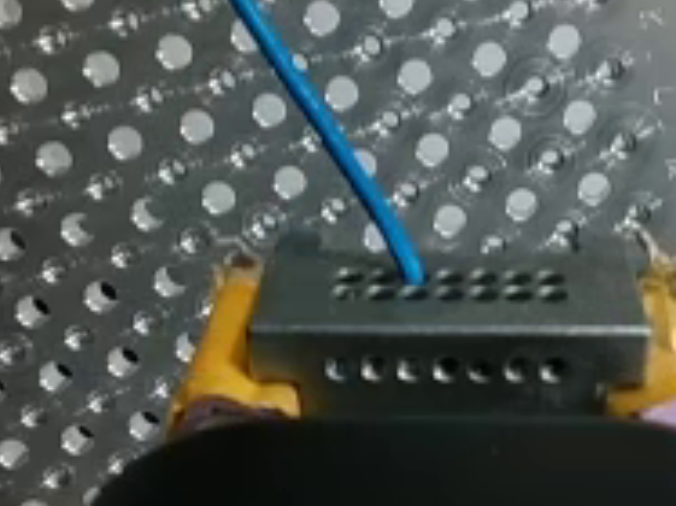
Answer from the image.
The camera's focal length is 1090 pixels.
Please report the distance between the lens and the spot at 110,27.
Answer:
11.7 inches
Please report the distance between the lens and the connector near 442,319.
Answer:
4.6 inches
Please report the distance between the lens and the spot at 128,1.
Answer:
11.6 inches
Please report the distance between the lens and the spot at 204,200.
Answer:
12.1 inches
